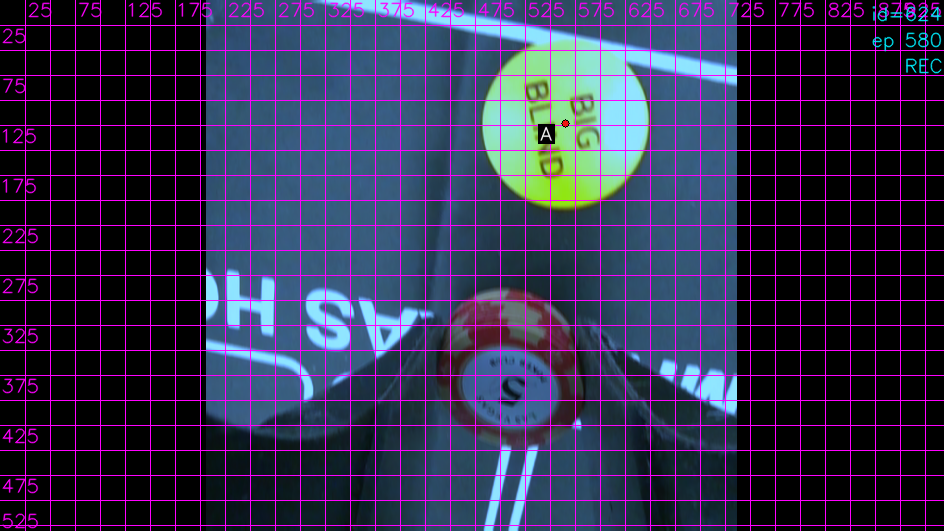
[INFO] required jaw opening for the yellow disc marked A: 4.9 cm
